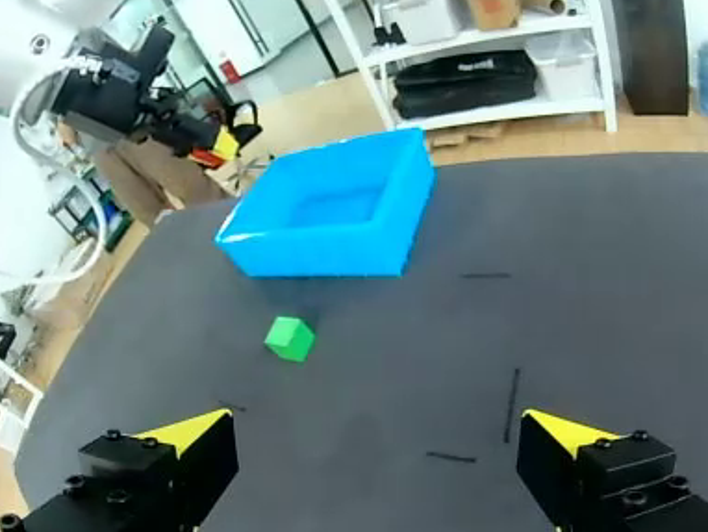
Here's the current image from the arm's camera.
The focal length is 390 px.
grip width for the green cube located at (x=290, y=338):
42 mm
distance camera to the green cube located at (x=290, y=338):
348 mm
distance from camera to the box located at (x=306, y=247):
385 mm
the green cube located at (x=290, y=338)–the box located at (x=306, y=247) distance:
94 mm
